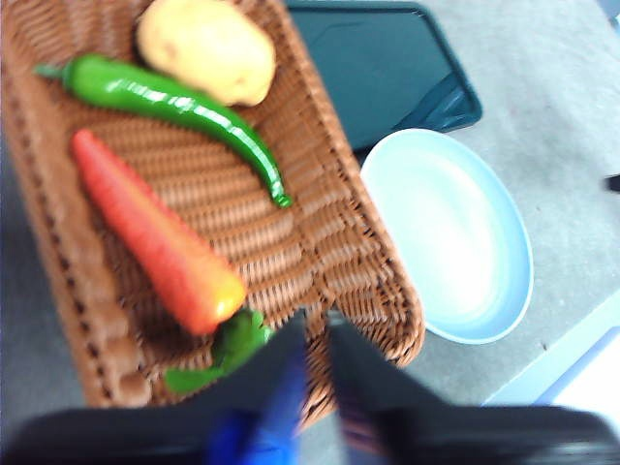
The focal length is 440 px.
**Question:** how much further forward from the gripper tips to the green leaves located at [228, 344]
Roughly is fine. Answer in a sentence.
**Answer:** Ignoring sideways offset, the green leaves located at [228, 344] is ahead of the fingertips along the approach axis by 4 inches.

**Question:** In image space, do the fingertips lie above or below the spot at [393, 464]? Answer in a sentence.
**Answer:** The fingertips appear above the spot at [393, 464] in the shot.

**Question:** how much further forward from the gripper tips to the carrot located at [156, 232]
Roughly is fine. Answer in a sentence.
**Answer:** Ignoring sideways offset, the carrot located at [156, 232] is ahead of the fingertips along the approach axis by 5 inches.

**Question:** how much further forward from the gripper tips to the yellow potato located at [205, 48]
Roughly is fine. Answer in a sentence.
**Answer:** Ignoring sideways offset, the yellow potato located at [205, 48] is ahead of the fingertips along the approach axis by 8 inches.

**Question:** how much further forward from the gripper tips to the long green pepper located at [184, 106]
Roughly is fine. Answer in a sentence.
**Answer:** Ignoring sideways offset, the long green pepper located at [184, 106] is ahead of the fingertips along the approach axis by 8 inches.

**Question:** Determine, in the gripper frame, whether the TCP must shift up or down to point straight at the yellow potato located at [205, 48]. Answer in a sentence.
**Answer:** In the gripper frame, pointing straight at the yellow potato located at [205, 48] requires the gripper to move up.

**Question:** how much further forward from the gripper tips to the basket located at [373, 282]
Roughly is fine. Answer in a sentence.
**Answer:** Ignoring sideways offset, the basket located at [373, 282] is ahead of the fingertips along the approach axis by 6 inches.

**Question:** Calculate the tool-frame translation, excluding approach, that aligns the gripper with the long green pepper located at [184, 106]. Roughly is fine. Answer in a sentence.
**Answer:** To center the long green pepper located at [184, 106] on the tool axis, the gripper moves 3 inches to the left and 2 inches up.

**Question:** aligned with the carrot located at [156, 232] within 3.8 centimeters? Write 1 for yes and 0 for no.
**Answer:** 0

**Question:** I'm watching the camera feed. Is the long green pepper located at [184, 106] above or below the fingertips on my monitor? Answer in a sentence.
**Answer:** In the picture, the long green pepper located at [184, 106] is above the fingertips.

